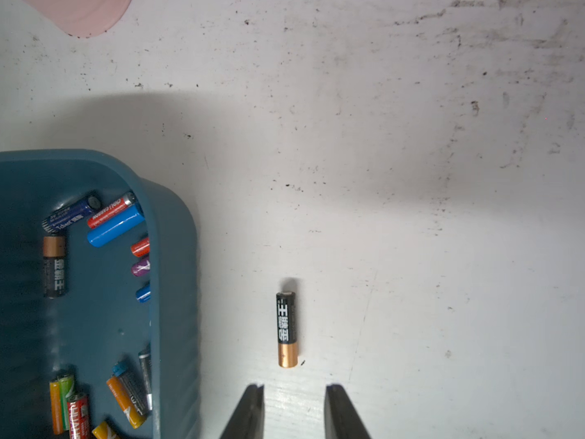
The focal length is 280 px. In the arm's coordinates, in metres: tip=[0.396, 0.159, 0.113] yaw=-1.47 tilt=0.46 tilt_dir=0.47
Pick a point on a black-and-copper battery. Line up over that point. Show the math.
Black-and-copper battery: pixel (285, 298)
Going straight down, the gripper lands at: (315, 314)
Offset right in the image ≈ -0.020 m
Offset up in the image ≈ 0.012 m
Image right, in the arm's axes = (cos(yaw), sin(yaw)) = (cos(-1.47), sin(-1.47)) = (0.101, -0.995)
Image up, in the arm's axes = (-sin(yaw), cos(yaw)) = (0.995, 0.101)
Move = offset right × image right + offset up × image up = -0.020 × (0.101, -0.995) + 0.012 × (0.995, 0.101) = (0.010, 0.021) m
Target = tip + move = (0.396, 0.159) + (0.010, 0.021) = (0.406, 0.180) m
Length of the move = √(0.010² + 0.021²) = 0.023 m
Lined up before the move (within 0.02 m)? 0.023 ≥ 0.02, so no
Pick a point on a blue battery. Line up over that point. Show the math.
Blue battery: pixel (85, 207)
Going straight down, the gripper lands at: (315, 314)
Offset right in the image ≈ -0.177 m
Offset up in the image ≈ 0.072 m
Image right, in the arm's axes = (cos(yaw), sin(yaw)) = (cos(-1.47), sin(-1.47)) = (0.101, -0.995)
Image up, in the arm's axes = (-sin(yaw), cos(yaw)) = (0.995, 0.101)
Move = offset right × image right + offset up × image up = -0.177 × (0.101, -0.995) + 0.072 × (0.995, 0.101) = (0.054, 0.183) m
Target = tip + move = (0.396, 0.159) + (0.054, 0.183) = (0.450, 0.342) m
Length of the move = √(0.054² + 0.183²) = 0.191 m
Lined up before the move (within 0.02 m)? 0.191 ≥ 0.02, so no
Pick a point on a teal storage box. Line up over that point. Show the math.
Teal storage box: pixel (9, 334)
Going straight down, the gripper lands at: (315, 314)
Offset right in the image ≈ -0.234 m
Offset up in the image ≈ -0.019 m
Image right, in the arm's axes = (cos(yaw), sin(yaw)) = (cos(-1.47), sin(-1.47)) = (0.101, -0.995)
Image up, in the arm's axes = (-sin(yaw), cos(yaw)) = (0.995, 0.101)
Move = offset right × image right + offset up × image up = -0.234 × (0.101, -0.995) + (-0.019) × (0.995, 0.101) = (-0.043, 0.231) m
Target = tip + move = (0.396, 0.159) + (-0.043, 0.231) = (0.353, 0.390) m
Length of the move = √((-0.043)² + 0.231²) = 0.235 m
Lined up before the move (within 0.02 m)? 0.235 ≥ 0.02, so no
